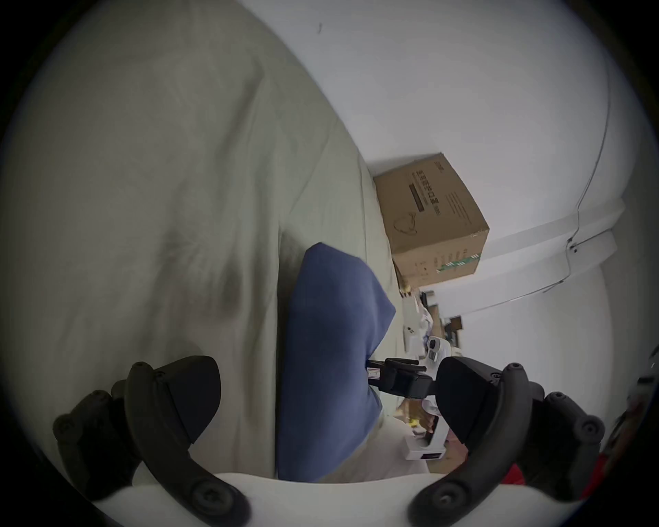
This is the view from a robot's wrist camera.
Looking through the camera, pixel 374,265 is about 48.9 centimetres away.
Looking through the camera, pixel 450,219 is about 79.0 centimetres away.
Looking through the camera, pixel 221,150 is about 12.8 centimetres away.
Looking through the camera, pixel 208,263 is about 10.7 centimetres away.
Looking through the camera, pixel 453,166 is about 104.4 centimetres away.
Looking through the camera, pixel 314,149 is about 31.8 centimetres away.
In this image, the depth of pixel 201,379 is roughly 6.1 centimetres.
